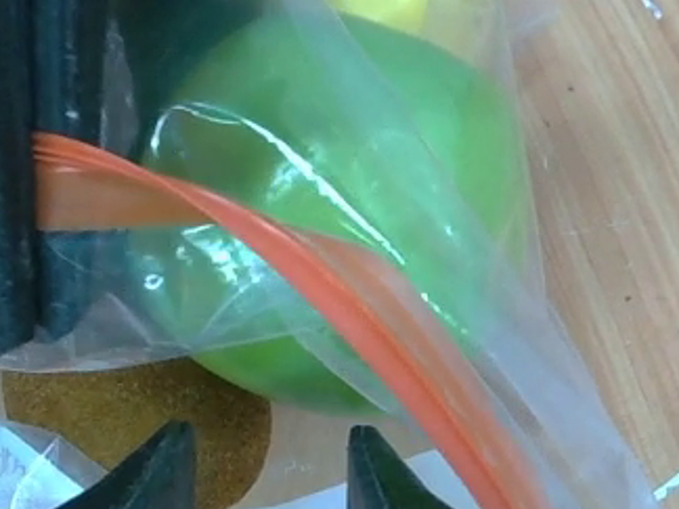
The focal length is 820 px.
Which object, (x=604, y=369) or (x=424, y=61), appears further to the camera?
(x=604, y=369)

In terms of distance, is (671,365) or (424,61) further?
(671,365)

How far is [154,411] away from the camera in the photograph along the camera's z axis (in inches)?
8.31

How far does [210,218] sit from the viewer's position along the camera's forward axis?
0.344 ft

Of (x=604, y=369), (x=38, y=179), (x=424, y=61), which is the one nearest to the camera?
(x=38, y=179)

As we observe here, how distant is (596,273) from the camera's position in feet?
0.861

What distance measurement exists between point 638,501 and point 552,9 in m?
0.161

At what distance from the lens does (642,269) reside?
264 millimetres

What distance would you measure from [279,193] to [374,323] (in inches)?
1.73

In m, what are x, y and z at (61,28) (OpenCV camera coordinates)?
(-0.031, -0.025, 0.092)

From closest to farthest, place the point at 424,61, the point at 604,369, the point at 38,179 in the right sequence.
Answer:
the point at 38,179 → the point at 424,61 → the point at 604,369

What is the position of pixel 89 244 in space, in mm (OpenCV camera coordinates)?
(-33, -1, 107)

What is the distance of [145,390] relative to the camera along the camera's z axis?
0.687 ft

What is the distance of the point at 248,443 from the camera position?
23.3 centimetres

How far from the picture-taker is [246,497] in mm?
235

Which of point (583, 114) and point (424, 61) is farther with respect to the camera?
point (583, 114)

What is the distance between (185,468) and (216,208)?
0.049 metres

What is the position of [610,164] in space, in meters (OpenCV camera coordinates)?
(0.087, -0.028, 0.271)

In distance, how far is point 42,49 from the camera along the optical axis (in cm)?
9.2

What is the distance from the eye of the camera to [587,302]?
26.0 centimetres

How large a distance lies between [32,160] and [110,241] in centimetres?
1.9

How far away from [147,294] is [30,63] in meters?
0.038

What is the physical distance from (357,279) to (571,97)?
0.191m
